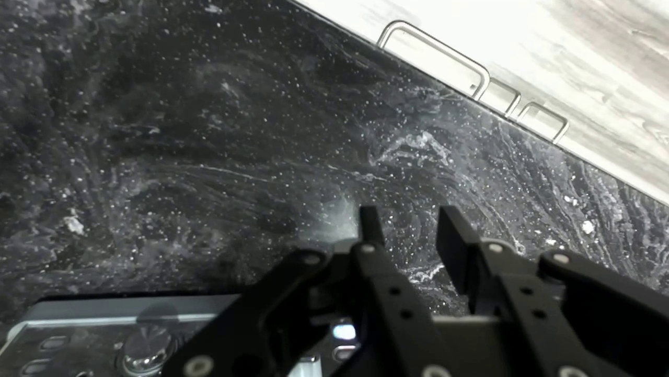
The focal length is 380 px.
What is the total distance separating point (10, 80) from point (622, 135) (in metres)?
0.352

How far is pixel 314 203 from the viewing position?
9.52 inches

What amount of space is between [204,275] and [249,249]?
39 mm

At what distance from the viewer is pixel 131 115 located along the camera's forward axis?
21.0 cm

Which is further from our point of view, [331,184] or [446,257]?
[331,184]

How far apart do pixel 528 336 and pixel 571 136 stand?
0.655ft

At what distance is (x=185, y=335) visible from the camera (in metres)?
0.236

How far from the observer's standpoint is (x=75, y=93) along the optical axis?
0.666ft

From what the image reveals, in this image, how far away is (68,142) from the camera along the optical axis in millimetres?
215

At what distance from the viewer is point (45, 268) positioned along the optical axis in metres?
0.256

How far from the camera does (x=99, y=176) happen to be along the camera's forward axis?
22.6cm

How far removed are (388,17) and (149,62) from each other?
0.125 m

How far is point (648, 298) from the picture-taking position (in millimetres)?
101

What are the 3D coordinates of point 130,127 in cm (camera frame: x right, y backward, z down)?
(-11.5, -21.3, -3.4)

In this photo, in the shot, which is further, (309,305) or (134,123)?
(134,123)

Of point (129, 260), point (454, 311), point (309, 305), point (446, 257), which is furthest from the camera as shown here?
point (454, 311)

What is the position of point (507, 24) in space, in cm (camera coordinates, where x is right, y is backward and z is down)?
(9.0, -20.3, -8.8)

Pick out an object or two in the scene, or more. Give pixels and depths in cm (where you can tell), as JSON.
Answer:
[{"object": "round knob", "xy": [148, 346], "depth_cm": 22.0}, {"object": "pale lever", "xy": [306, 368]}, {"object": "lit button", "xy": [344, 331], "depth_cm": 24.9}]
